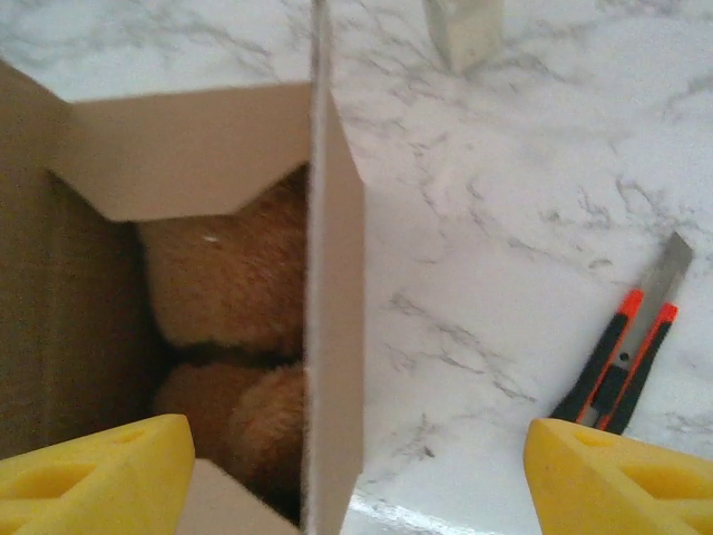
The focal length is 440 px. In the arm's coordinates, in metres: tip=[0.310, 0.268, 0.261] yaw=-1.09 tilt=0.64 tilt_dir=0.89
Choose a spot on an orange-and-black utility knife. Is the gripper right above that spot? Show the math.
Orange-and-black utility knife: at (603, 398)
Where the gripper would land: (454, 367)
Error right in the image ≈ 0.096 m
Error up in the image ≈ -0.017 m
Image right, in the arm's axes = (cos(yaw), sin(yaw)) = (cos(-1.09), sin(-1.09)) = (0.462, -0.887)
Image up, in the arm's axes = (-sin(yaw), cos(yaw)) = (0.887, 0.462)
Move = error right × image right + error up × image up = 0.096 × (0.462, -0.887) + (-0.017) × (0.887, 0.462) = (0.029, -0.093) m
Target = tip + move = (0.310, 0.268) + (0.029, -0.093) = (0.339, 0.175) m
Distance to move = √(0.029² + (-0.093)²) = 0.097 m
Lined up (within 0.02 m)? 0.097 ≥ 0.02, so no
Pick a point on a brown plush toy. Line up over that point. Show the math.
Brown plush toy: at (224, 273)
Where the gripper would land: (454, 367)
Error right in the image ≈ -0.101 m
Error up in the image ≈ 0.054 m
Image right, in the arm's axes = (cos(yaw), sin(yaw)) = (cos(-1.09), sin(-1.09)) = (0.462, -0.887)
Image up, in the arm's axes = (-sin(yaw), cos(yaw)) = (0.887, 0.462)
Move = error right × image right + error up × image up = -0.101 × (0.462, -0.887) + 0.054 × (0.887, 0.462) = (0.001, 0.115) m
Target = tip + move = (0.310, 0.268) + (0.001, 0.115) = (0.311, 0.383) m
Distance to move = √(0.001² + 0.115²) = 0.115 m
Lined up before the move (within 0.02 m)? 0.115 ≥ 0.02, so no
